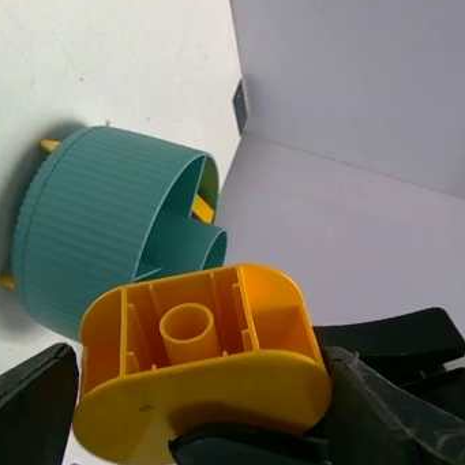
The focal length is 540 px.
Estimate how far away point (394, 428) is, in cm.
8.7
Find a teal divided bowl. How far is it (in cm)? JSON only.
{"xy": [107, 222], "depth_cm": 29.3}
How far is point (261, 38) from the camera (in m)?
0.610
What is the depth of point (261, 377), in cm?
12.1
